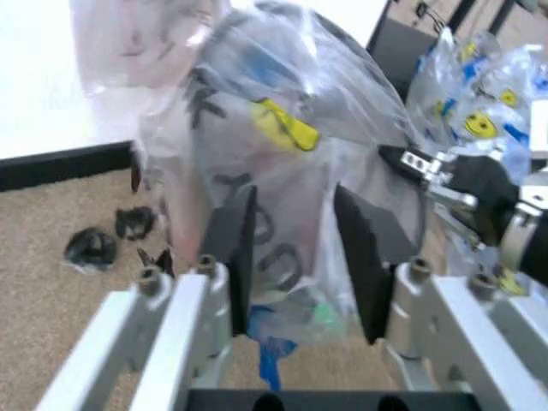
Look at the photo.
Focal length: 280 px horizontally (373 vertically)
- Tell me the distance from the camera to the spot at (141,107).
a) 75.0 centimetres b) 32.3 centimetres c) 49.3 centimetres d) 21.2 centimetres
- c
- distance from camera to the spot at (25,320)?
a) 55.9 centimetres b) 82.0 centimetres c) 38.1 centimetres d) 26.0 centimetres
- c
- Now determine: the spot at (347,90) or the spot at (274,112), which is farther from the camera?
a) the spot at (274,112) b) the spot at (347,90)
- b
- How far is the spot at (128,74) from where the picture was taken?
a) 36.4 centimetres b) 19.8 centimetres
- a
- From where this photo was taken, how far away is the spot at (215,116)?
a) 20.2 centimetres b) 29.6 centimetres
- a
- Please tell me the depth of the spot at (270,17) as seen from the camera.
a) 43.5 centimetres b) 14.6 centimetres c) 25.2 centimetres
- c
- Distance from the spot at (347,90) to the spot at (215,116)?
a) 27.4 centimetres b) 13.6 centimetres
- b
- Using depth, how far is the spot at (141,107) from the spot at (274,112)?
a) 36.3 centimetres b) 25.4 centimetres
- a
